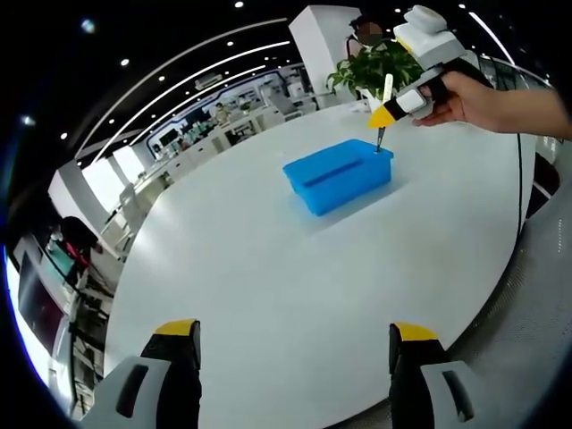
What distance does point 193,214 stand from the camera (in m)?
0.474

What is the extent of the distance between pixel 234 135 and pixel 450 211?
3924mm

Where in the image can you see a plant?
(374, 62)

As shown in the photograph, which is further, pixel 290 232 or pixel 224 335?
pixel 290 232

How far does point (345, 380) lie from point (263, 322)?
0.112 meters

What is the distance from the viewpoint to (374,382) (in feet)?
0.385

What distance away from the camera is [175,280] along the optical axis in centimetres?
30.2

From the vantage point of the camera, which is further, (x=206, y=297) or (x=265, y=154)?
(x=265, y=154)

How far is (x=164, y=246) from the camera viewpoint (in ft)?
1.358

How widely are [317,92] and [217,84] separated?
2850 mm

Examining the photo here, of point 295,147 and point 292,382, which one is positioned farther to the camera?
point 295,147

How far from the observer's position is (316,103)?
2410mm

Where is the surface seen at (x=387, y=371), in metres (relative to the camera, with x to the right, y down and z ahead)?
(0.081, 0.123, 0.120)

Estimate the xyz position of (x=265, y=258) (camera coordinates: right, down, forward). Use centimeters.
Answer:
(-4.3, 3.7, 26.7)

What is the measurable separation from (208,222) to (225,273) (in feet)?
0.595

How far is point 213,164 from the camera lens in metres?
0.812

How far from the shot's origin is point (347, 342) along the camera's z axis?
0.154 metres

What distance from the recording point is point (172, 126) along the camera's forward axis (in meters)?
3.421
